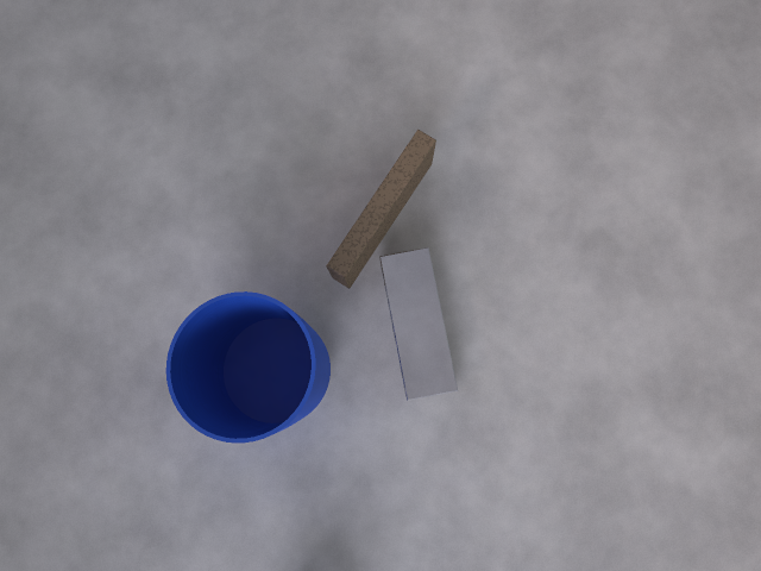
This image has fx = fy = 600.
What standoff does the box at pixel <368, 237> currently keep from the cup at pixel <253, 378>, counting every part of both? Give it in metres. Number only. 0.040
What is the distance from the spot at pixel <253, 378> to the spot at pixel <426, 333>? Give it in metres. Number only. 0.138
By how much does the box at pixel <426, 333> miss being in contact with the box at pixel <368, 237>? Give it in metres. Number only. 0.008
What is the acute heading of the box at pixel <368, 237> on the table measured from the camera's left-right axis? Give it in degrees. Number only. 57
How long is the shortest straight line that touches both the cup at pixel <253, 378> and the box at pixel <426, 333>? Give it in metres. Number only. 0.052
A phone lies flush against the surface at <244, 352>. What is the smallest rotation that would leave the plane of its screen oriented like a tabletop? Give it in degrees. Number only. 0
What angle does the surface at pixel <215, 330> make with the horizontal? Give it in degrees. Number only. 89
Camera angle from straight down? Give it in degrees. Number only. 9
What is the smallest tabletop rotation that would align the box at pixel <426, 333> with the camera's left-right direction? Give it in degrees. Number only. 79
